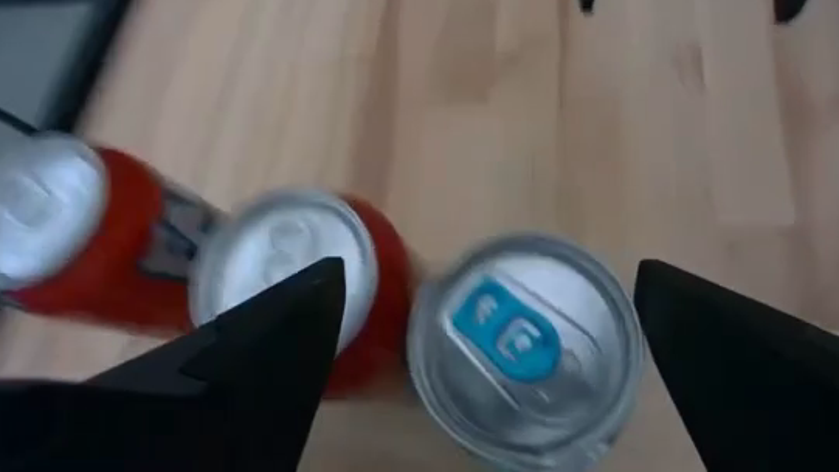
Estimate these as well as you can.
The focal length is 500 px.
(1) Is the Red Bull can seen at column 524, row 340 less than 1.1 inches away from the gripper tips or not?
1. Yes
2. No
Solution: 1.
